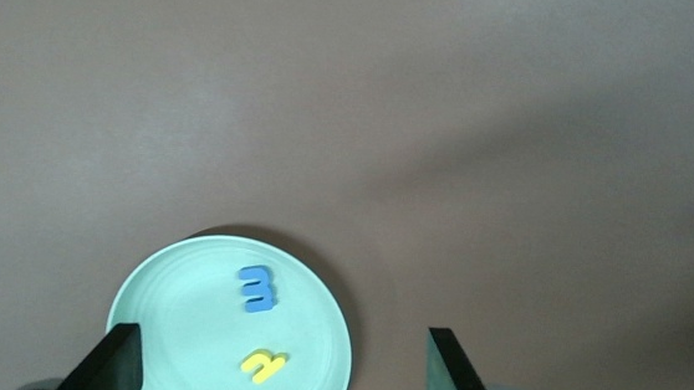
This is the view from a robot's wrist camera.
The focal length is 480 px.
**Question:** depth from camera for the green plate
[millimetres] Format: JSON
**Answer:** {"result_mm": 404}

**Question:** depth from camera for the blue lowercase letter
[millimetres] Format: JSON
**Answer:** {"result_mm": 392}

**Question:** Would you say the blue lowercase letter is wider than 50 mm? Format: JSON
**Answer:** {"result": false}

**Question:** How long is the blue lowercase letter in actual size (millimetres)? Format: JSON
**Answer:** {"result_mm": 38}

